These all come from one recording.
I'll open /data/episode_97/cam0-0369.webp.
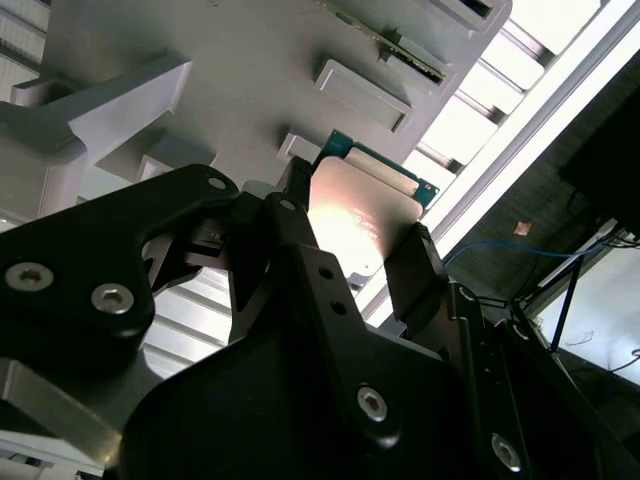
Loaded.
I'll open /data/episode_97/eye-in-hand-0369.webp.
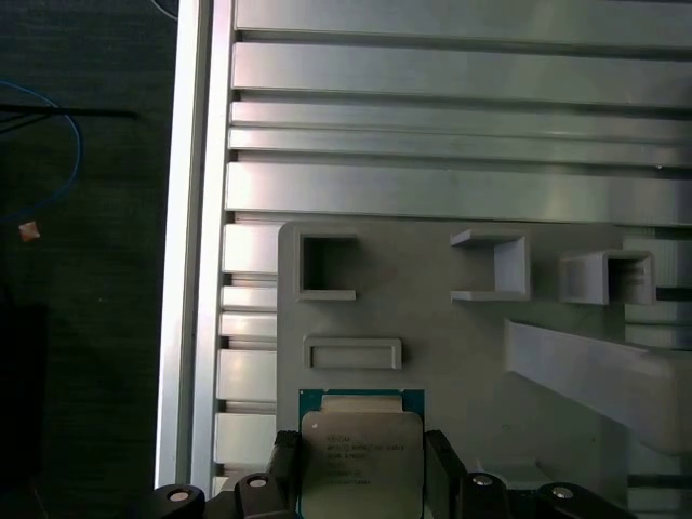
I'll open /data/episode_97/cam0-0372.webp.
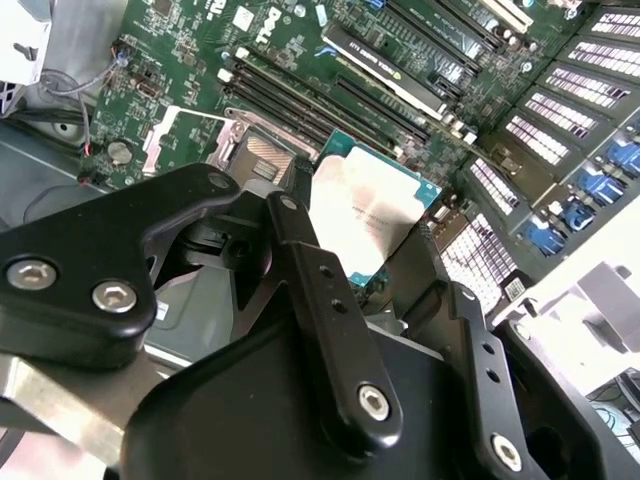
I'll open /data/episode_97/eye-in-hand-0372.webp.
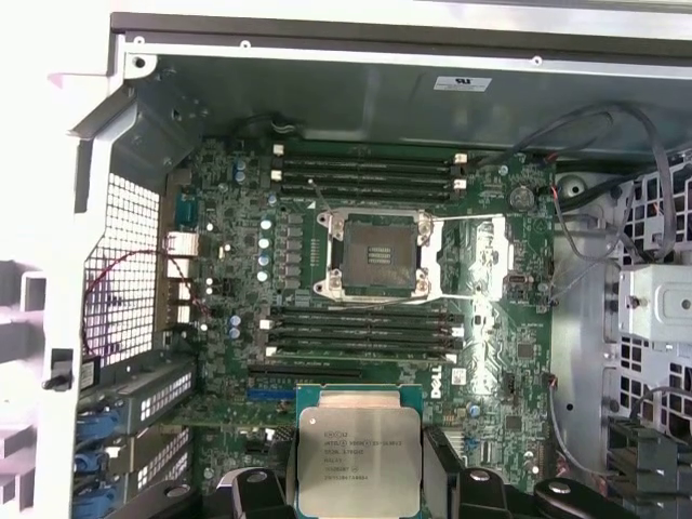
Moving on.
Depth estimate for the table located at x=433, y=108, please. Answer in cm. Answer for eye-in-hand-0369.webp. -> approximately 27.6 centimetres
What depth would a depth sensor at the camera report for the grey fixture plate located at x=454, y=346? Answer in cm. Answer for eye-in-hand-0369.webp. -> approximately 26.3 centimetres
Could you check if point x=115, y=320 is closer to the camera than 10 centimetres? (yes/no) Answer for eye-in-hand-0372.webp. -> no
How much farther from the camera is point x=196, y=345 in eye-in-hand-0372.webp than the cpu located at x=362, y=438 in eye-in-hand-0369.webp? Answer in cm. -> 20.2 centimetres
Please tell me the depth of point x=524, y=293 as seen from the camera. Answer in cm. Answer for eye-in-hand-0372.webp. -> approximately 34.8 centimetres
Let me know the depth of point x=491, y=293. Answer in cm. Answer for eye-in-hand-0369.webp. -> approximately 22.5 centimetres
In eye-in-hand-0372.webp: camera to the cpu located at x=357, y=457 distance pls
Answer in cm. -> approximately 14.3 centimetres
